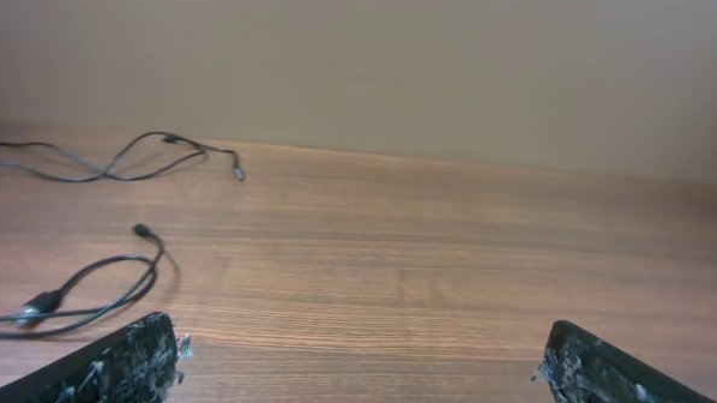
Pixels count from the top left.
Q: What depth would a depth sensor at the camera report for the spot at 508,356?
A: 30.8 cm.
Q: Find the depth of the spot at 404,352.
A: 30.2 cm.
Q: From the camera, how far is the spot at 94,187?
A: 44.8 cm.
